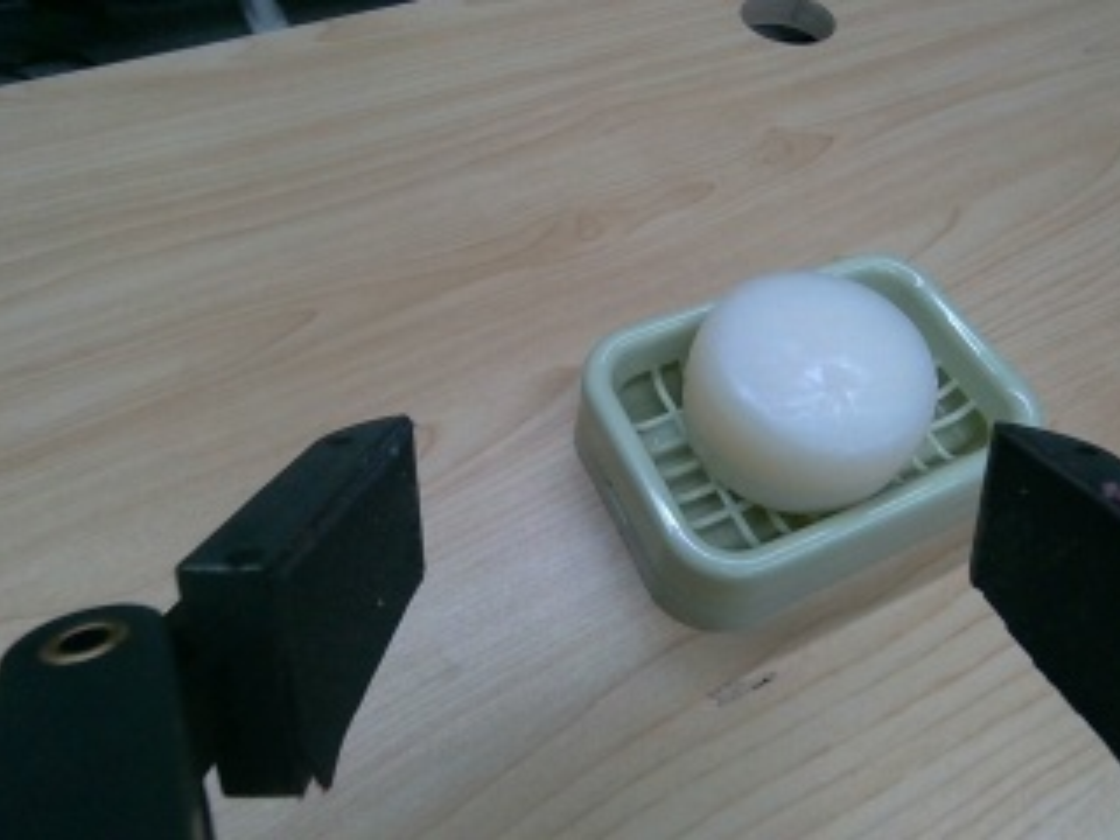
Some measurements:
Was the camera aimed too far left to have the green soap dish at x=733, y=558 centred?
yes
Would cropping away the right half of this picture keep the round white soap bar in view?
no
